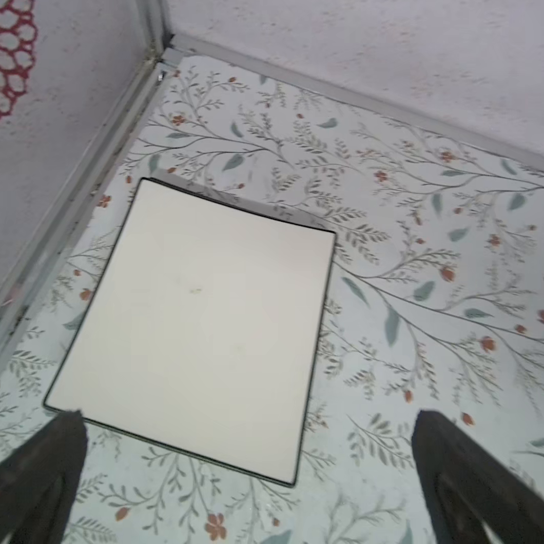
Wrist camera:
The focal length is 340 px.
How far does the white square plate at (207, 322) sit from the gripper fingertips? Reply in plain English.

Around 24.2 cm to the white square plate.

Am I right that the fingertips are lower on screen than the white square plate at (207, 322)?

Yes.

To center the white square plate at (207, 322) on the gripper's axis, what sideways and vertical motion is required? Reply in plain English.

The gripper should go 3.8 cm to the left and 13.2 cm down.

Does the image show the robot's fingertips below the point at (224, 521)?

No.

